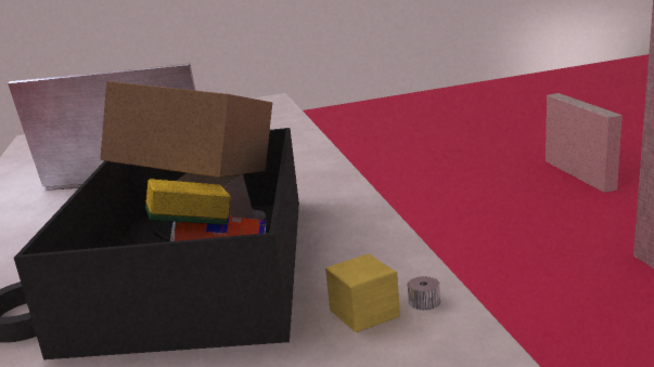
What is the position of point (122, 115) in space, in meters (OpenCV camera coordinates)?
(-0.244, -0.082, 0.793)

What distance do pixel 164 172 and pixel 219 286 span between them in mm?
398

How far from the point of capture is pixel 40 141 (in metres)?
1.169

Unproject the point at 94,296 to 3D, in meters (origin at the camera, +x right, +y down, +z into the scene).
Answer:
(-0.232, 0.113, 0.657)

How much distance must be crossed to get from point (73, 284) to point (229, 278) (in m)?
0.157

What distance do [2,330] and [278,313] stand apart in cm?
31.4

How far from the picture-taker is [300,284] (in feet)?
2.594

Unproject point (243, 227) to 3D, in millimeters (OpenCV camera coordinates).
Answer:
(-95, 51, 765)

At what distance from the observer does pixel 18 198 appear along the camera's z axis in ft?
3.895

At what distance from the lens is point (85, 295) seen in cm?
65.7

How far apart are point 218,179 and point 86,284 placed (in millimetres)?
257

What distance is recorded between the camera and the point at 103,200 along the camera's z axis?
2.936 feet

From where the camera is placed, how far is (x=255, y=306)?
66.3 centimetres

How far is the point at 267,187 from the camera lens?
3.344ft

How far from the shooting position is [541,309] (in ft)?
7.927

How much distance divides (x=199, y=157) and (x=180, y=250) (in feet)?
0.537

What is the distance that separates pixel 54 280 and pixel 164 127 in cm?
22.4

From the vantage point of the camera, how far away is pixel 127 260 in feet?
2.113
